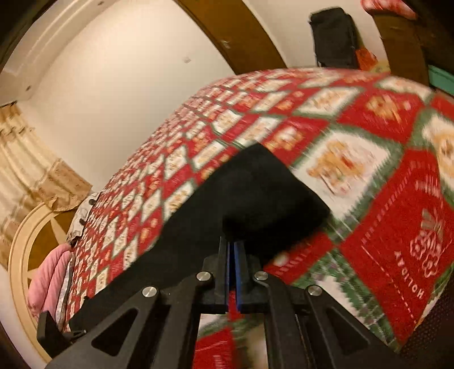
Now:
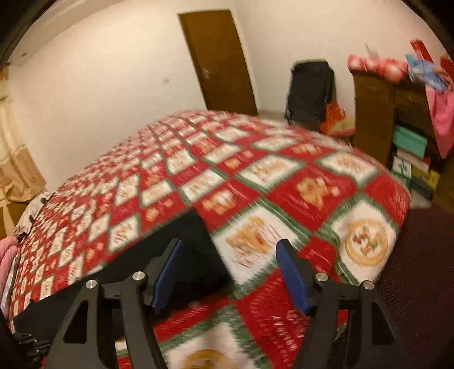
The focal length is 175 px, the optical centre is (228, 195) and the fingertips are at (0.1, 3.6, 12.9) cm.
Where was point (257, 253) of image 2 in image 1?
[351, 176]
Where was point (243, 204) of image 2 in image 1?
[313, 134]
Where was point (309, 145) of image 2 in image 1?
[359, 75]
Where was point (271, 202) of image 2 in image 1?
[344, 125]
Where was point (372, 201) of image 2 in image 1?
[443, 116]
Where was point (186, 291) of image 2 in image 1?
[267, 243]
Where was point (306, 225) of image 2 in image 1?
[393, 138]
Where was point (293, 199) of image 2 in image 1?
[367, 118]
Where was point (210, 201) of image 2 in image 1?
[273, 142]
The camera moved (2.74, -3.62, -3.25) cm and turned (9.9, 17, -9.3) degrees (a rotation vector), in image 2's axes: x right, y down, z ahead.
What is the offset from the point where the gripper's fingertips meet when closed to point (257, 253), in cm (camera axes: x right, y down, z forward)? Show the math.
Same point in image 1: (351, 176)
Lens distortion: too large to triangulate
Depth by eye ≈ 15.9 cm
Right of the camera ≈ 2.8 cm
Down from the camera ≈ 5.5 cm
Offset = (right, down, depth) − fingertips = (2.8, 5.5, 15.9) − (0.1, 3.6, 12.9) = (2.7, 1.9, 3.0) cm
Between the fingers? no
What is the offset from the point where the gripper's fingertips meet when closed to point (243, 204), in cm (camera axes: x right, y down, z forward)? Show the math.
Same point in image 1: (313, 134)
Lens distortion: too large to triangulate
Depth by eye ≈ 22.9 cm
Right of the camera = (x − centre x) × depth ÷ focal length = (243 − 228) × 22.9 ÷ 175 = 2.0 cm
Down from the camera = (y − centre y) × depth ÷ focal length = (204 − 195) × 22.9 ÷ 175 = 1.2 cm
Offset = (right, down, depth) − fingertips = (2.0, 1.2, 22.9) − (0.1, 3.6, 12.9) = (1.9, -2.4, 10.0) cm
Between the fingers? no
